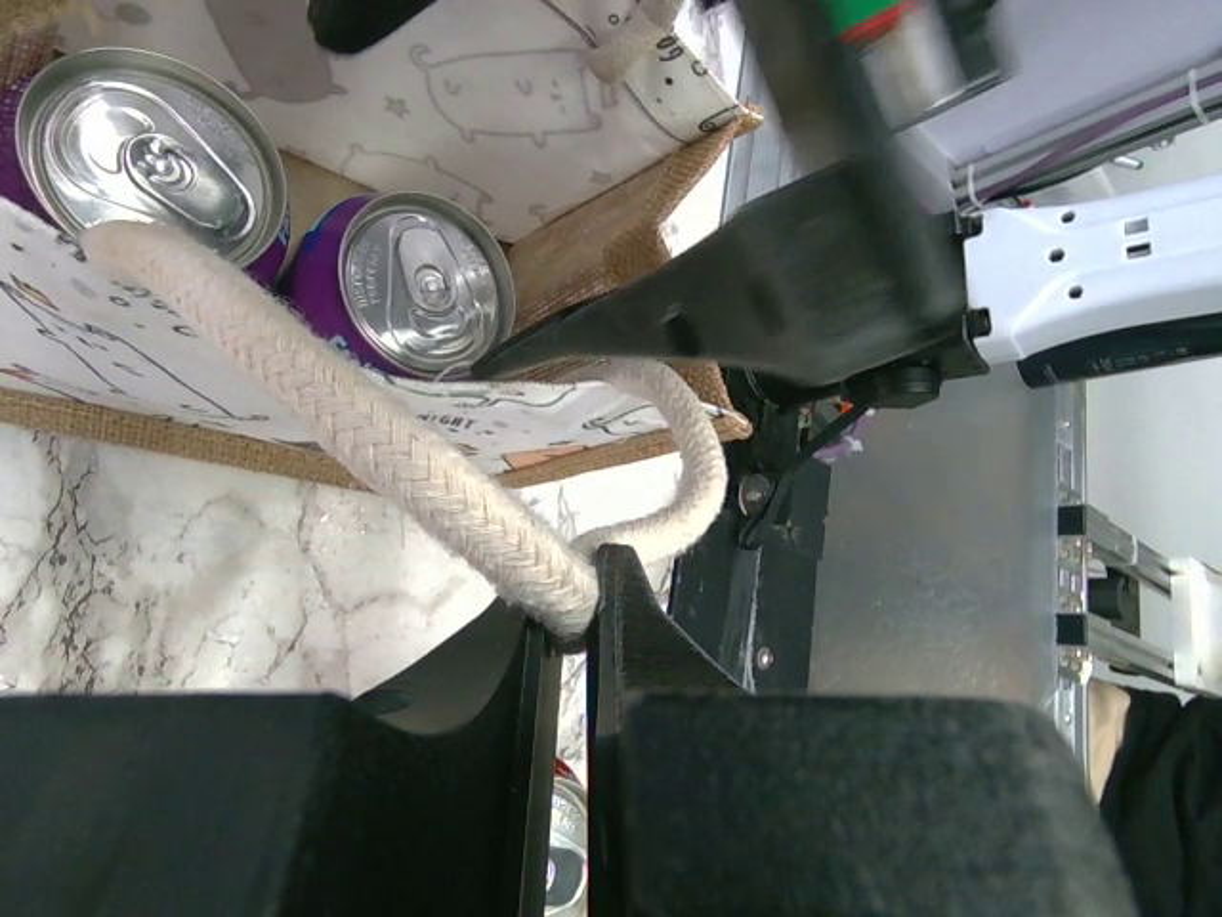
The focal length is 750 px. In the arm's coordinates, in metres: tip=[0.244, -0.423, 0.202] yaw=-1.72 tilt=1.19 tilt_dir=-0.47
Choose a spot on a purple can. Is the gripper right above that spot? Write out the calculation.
Purple can: pixel (401, 277)
Where the gripper would land: (304, 591)
Gap right in the image ~ -0.015 m, after correcting for the viewing angle (in raw pixels, the point is right of the landing spot)
Gap up in the image ~ 0.081 m
Image right, in the arm's axes = (cos(yaw), sin(yaw)) = (cos(-1.72), sin(-1.72)) = (-0.149, -0.989)
Image up, in the arm's axes = (-sin(yaw), cos(yaw)) = (0.989, -0.149)
Move = gap right * image right + gap up * image up = -0.015 * (-0.149, -0.989) + 0.081 * (0.989, -0.149) = (0.082, 0.003) m
New position = tip + move = (0.244, -0.423) + (0.082, 0.003) = (0.326, -0.420) m
Distance to move = sqrt(0.082**2 + 0.003**2) = 0.082 m
Lined up (within 0.02 m)? 0.082 >= 0.02, so no
